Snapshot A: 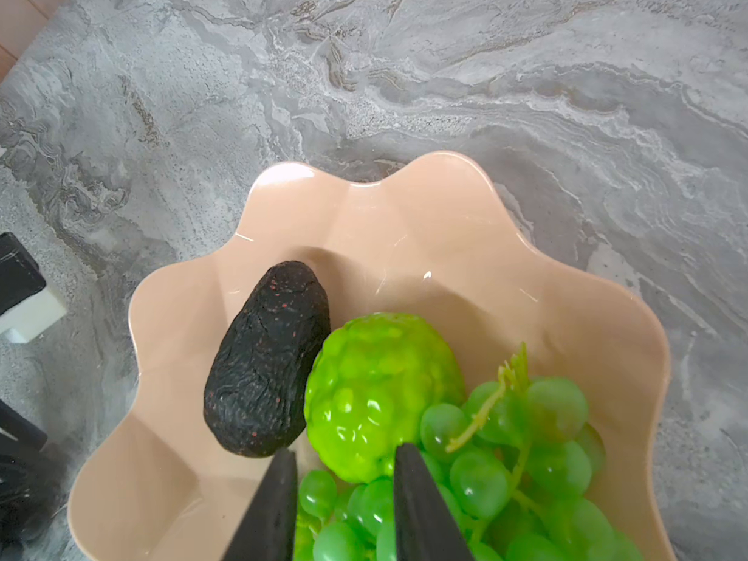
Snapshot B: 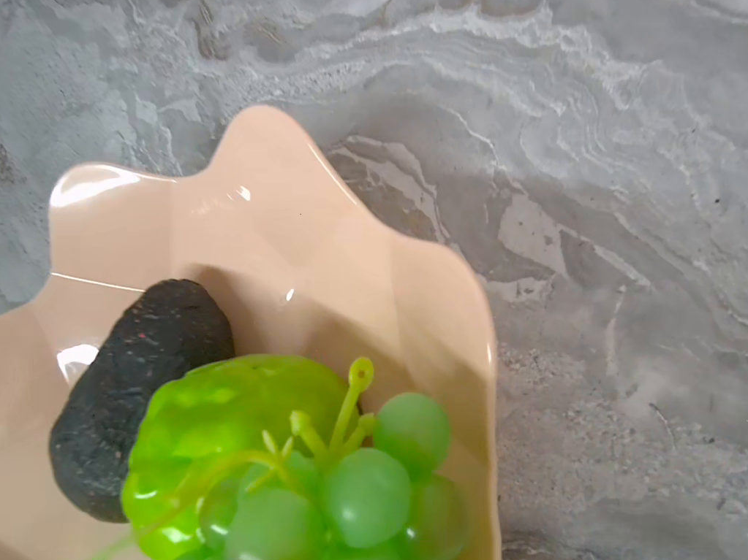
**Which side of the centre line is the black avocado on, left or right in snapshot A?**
left

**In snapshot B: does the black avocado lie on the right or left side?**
left

